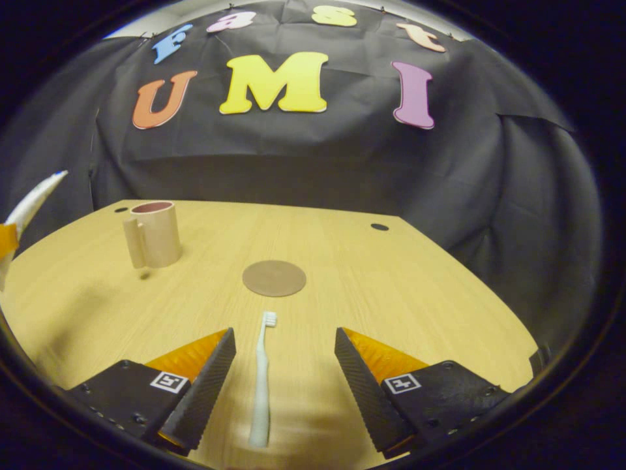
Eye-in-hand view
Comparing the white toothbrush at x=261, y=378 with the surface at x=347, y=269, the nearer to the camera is the white toothbrush at x=261, y=378.
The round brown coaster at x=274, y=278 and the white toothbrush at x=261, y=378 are 18 cm apart.
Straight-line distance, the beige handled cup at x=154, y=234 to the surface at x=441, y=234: 85 cm.
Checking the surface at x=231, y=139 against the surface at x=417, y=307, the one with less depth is the surface at x=417, y=307.
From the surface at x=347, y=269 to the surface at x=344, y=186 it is 39 cm.
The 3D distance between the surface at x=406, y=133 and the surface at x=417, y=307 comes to 56 cm.
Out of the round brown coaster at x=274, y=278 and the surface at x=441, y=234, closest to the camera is the round brown coaster at x=274, y=278.
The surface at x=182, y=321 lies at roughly 18 cm from the camera.
